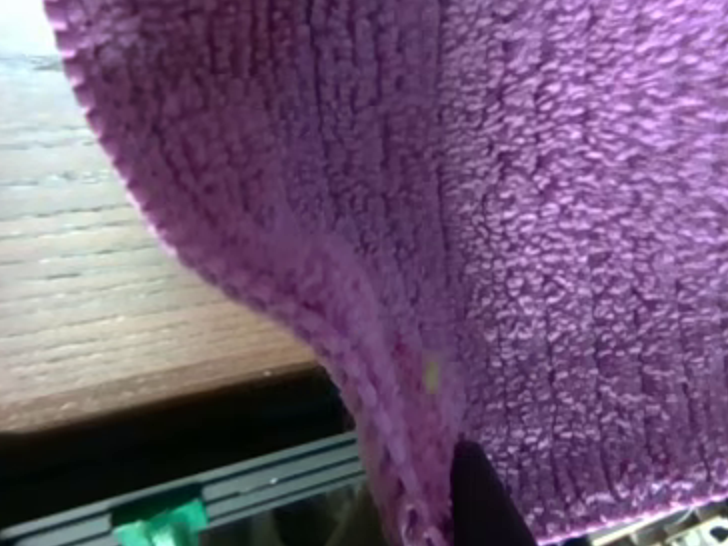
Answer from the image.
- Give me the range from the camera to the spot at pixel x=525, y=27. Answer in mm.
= 89
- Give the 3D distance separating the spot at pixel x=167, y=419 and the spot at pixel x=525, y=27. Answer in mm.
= 141
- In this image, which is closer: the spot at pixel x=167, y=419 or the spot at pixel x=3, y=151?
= spot at pixel x=3, y=151
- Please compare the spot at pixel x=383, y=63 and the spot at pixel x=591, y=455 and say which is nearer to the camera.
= spot at pixel x=383, y=63
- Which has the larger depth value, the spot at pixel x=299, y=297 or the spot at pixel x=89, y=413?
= spot at pixel x=89, y=413
